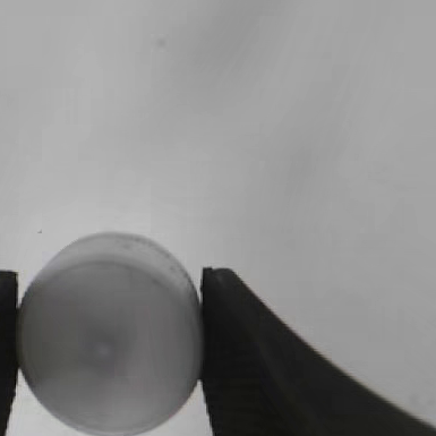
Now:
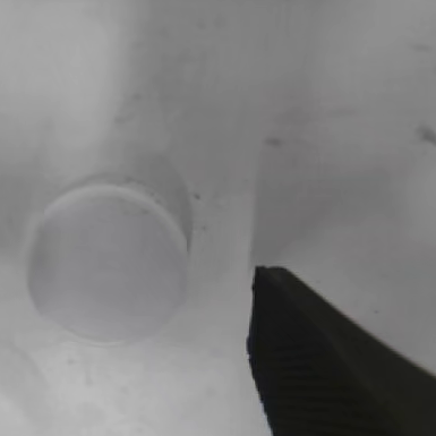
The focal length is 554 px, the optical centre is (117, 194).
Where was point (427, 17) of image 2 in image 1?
[415, 364]
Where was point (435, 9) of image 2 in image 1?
[419, 362]
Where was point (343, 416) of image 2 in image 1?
on the gripper
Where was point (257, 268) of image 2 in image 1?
on the gripper
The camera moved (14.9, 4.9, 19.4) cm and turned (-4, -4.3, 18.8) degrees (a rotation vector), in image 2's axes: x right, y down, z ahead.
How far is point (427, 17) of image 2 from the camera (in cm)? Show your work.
Match in image 1: (415, 364)
Lens distortion: small
Without the rotation = (415, 364) rotated by (4, 4.3, -18.8) degrees = (501, 215)
Disparity in y = 215 - 17 = 198 px
Pixels from centre = 215 - 194 = 21 px
Depth = (focal length * move down - pixels from centre * move ahead) / disparity = (554 * 4.9 - 21 * 19.4) / 198 = (2714.6 - 407.4) / 198 = 2307.2 / 198 = 11.7 cm
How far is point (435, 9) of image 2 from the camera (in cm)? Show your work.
Match in image 1: (419, 362)
Lens distortion: small
Without the rotation = (419, 362) rotated by (4, 4.3, -18.8) degrees = (504, 212)
Disparity in y = 212 - 9 = 203 px
Pixels from centre = 212 - 194 = 18 px
Depth = (focal length * move down - pixels from centre * move ahead) / disparity = (554 * 4.9 - 18 * 19.4) / 203 = (2714.6 - 349.2) / 203 = 2365.4 / 203 = 11.7 cm
